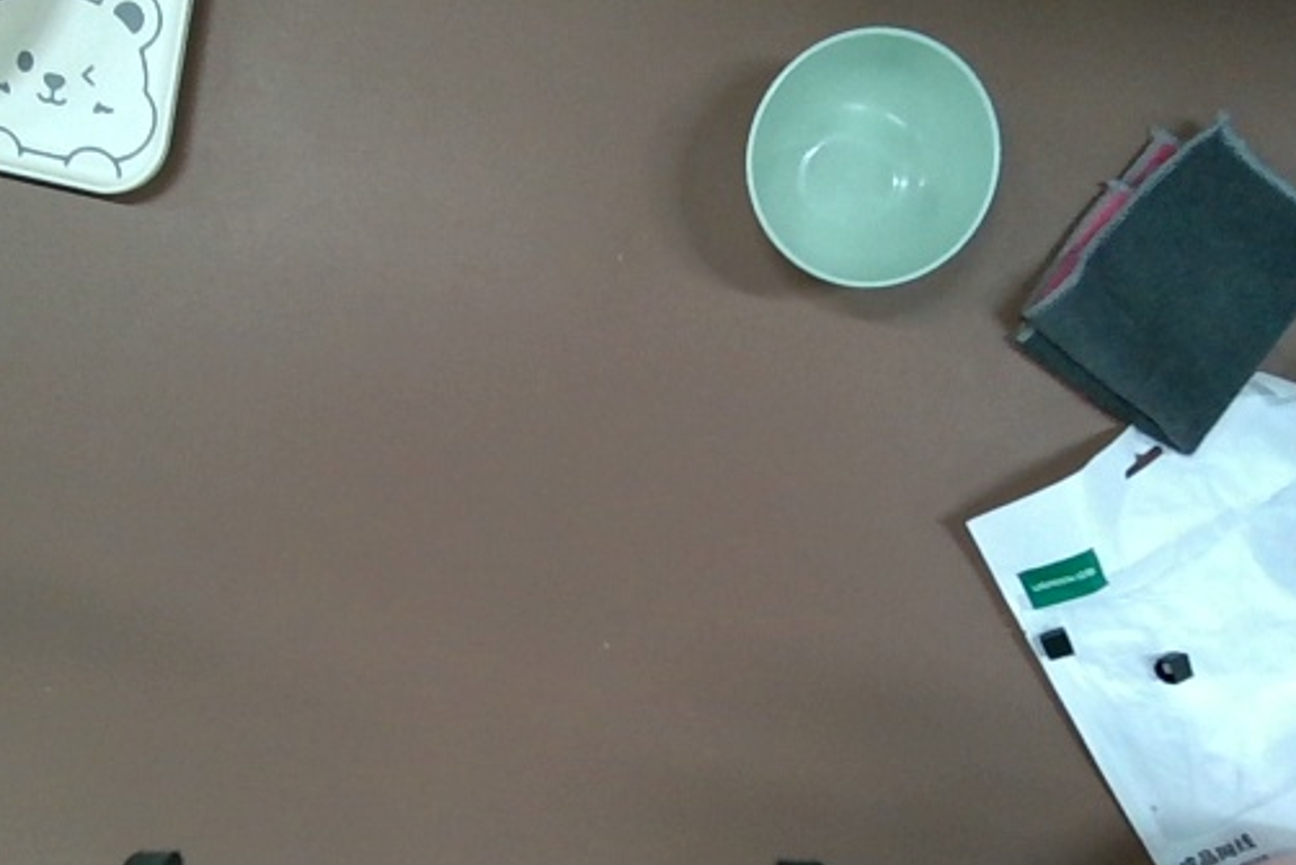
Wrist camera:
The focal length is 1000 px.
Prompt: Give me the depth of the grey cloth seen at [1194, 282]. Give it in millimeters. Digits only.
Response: 515

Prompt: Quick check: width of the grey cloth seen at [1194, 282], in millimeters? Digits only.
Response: 144

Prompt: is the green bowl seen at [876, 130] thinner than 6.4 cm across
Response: No

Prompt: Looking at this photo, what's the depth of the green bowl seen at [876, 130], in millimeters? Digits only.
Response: 512

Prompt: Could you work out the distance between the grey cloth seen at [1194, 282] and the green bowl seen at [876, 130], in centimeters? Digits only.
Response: 18.4

